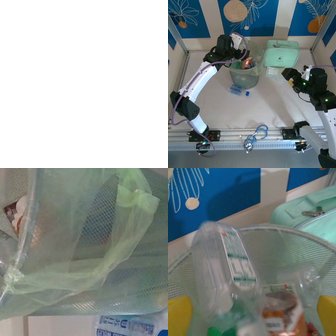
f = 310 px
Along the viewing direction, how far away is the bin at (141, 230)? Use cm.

About 32.9 centimeters.

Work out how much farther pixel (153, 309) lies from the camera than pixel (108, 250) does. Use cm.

About 12.4 centimeters.

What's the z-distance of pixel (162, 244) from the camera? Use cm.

About 36.7 centimeters.

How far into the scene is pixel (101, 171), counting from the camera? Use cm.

About 30.4 centimeters.

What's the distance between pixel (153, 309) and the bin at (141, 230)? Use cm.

About 15.4 centimeters.

